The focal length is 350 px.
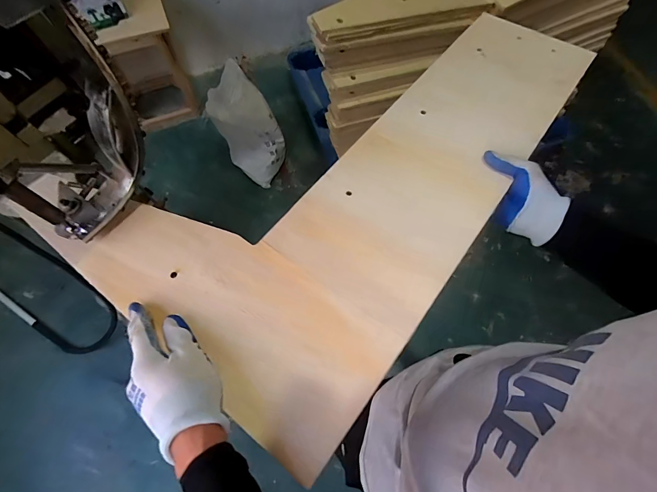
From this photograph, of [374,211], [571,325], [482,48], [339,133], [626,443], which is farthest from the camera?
[571,325]

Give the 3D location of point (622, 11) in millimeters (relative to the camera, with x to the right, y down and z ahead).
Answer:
(1024, -816, 1176)

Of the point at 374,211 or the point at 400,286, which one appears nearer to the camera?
the point at 400,286

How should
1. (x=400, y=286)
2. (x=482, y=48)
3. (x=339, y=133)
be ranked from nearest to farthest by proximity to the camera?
1. (x=400, y=286)
2. (x=482, y=48)
3. (x=339, y=133)

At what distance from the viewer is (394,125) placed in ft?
1.771

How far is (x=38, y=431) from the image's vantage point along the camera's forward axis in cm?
131.1

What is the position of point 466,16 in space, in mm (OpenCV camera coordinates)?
(397, -660, 981)

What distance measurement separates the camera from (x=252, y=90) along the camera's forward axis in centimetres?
145.6

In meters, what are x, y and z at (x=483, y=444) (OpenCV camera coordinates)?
(0.127, 0.164, 0.281)

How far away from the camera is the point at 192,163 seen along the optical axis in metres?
1.693

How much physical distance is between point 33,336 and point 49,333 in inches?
3.43

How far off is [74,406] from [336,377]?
1.484 meters

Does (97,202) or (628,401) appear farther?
(97,202)

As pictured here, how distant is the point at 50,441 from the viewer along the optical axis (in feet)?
4.265

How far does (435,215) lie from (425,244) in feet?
0.161

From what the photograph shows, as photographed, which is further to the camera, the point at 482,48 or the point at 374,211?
the point at 482,48

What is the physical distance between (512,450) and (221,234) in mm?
381

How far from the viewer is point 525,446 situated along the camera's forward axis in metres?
0.235

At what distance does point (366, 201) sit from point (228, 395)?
29.5 cm

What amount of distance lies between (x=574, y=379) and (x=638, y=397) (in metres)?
0.051

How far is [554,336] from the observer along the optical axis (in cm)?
139.2

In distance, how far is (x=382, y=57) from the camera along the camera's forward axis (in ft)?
3.216

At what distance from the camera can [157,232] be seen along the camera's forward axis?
465mm
